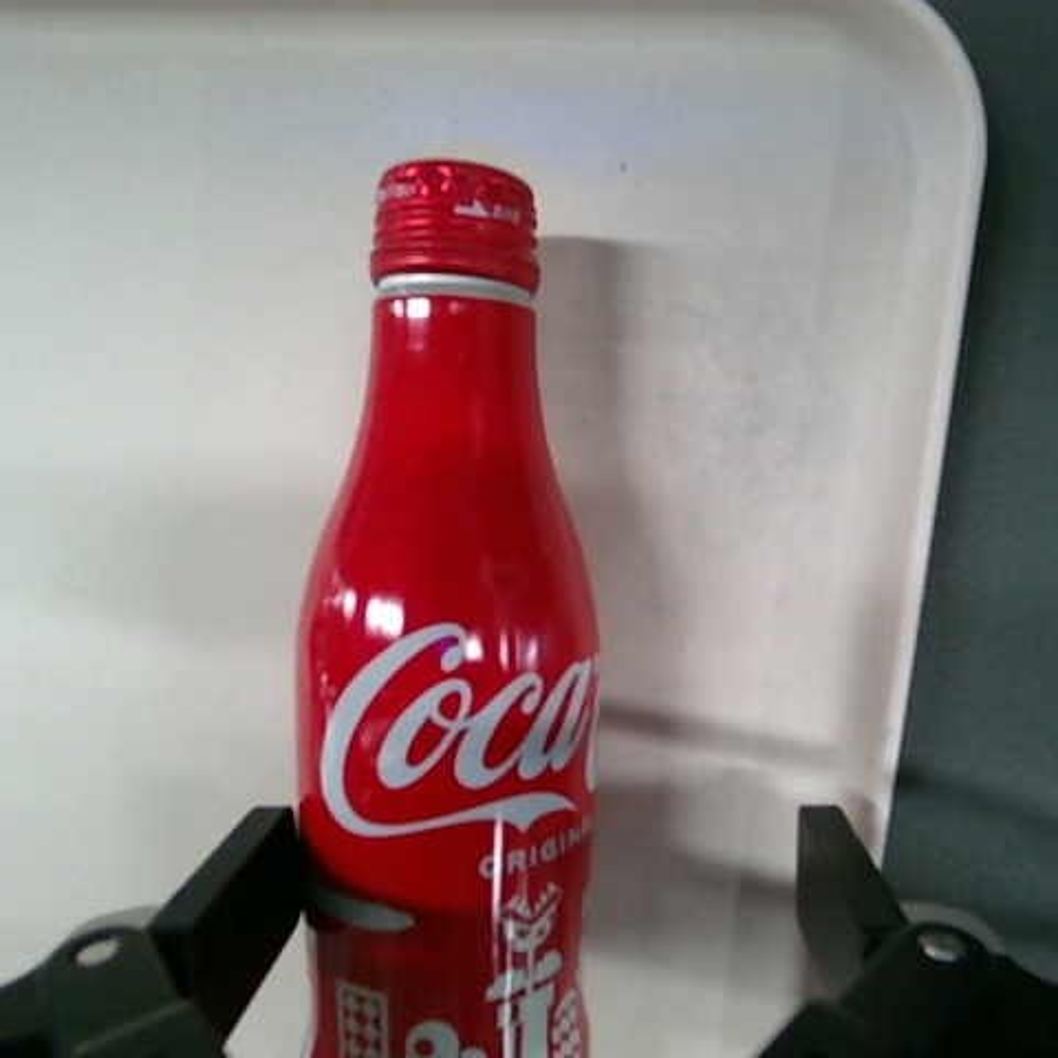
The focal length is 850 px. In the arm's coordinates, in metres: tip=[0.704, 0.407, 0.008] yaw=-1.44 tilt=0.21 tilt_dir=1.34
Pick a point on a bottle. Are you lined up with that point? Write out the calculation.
Bottle: at (455, 728)
Going straight down, the gripper lands at: (538, 821)
Error right in the picture ≈ -0.004 m
Error up in the picture ≈ 0.026 m
Picture right, in the arm's axes = (cos(yaw), sin(yaw)) = (cos(-1.44), sin(-1.44)) = (0.130, -0.991)
Picture up, in the arm's axes = (-sin(yaw), cos(yaw)) = (0.991, 0.130)
Move = error right × picture right + error up × picture up = -0.004 × (0.130, -0.991) + 0.026 × (0.991, 0.130) = (0.025, 0.007) m
New position = tip + move = (0.704, 0.407) + (0.025, 0.007) = (0.729, 0.414) m
Length of the move = √(0.025² + 0.007²) = 0.026 m
Lined up (within 0.02 m)? 0.026 ≥ 0.02, so no
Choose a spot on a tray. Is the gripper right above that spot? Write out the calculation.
Tray: at (803, 397)
Going straight down, the gripper lands at: (538, 821)
Error right in the picture ≈ 0.049 m
Error up in the picture ≈ 0.077 m
Picture right, in the arm's axes = (cos(yaw), sin(yaw)) = (cos(-1.44), sin(-1.44)) = (0.130, -0.991)
Picture up, in the arm's axes = (-sin(yaw), cos(yaw)) = (0.991, 0.130)
Move = error right × picture right + error up × picture up = 0.049 × (0.130, -0.991) + 0.077 × (0.991, 0.130) = (0.083, -0.039) m
New position = tip + move = (0.704, 0.407) + (0.083, -0.039) = (0.787, 0.368) m
Length of the move = √(0.083² + (-0.039)²) = 0.092 m
Lined up (within 0.02 m)? 0.092 ≥ 0.02, so no
